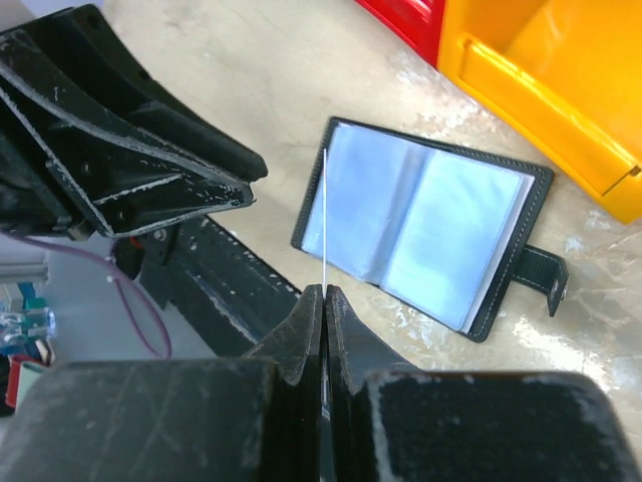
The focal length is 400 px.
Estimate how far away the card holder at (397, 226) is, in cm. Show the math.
True size ≈ 10.1 cm
Opposite edges: (417, 309), (457, 146)
Size in the image = √((457 - 417)² + (309 - 146)²) = 168 px
Depth = focal length × true size / size in the image = 400 × 10.1 / 168 = 24.0 cm
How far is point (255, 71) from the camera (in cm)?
34.7
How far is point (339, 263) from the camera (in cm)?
27.6
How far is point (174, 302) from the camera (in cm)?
42.5
